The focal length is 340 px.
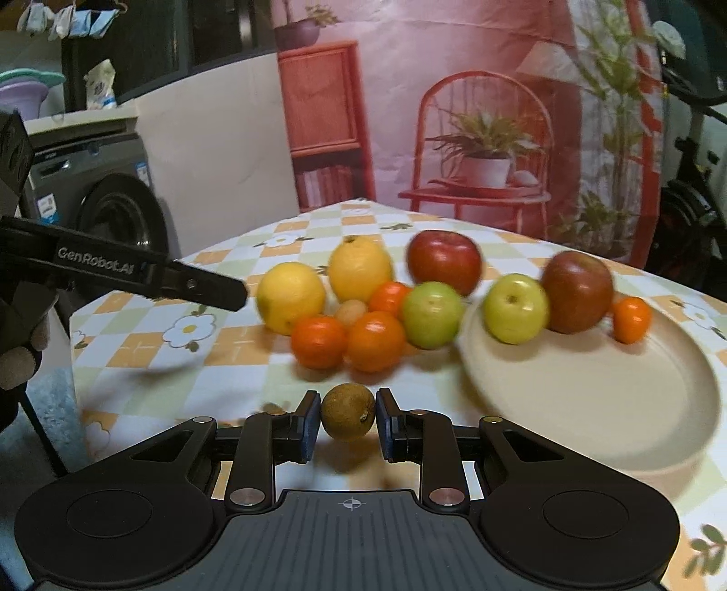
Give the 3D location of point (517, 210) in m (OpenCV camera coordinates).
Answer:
(0.490, -0.311, 0.860)

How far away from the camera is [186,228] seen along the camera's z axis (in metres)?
1.237

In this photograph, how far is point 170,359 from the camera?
0.834 ft

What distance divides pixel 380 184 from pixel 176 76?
1000mm

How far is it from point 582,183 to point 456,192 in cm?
42.6

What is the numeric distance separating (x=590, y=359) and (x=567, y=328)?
29 mm

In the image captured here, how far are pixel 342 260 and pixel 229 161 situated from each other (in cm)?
108.7

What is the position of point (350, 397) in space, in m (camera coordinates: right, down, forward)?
(0.001, 0.032, 0.133)

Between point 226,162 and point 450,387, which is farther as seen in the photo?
point 226,162

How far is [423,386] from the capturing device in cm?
20.6

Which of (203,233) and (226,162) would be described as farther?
(203,233)

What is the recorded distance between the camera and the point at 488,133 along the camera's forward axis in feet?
2.482

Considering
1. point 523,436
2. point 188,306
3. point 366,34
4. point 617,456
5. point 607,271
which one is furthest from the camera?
point 366,34

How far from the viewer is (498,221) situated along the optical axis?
0.882 meters

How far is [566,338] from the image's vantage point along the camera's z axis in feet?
0.707

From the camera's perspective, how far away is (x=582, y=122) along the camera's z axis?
692mm

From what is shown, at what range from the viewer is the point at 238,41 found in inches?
38.52
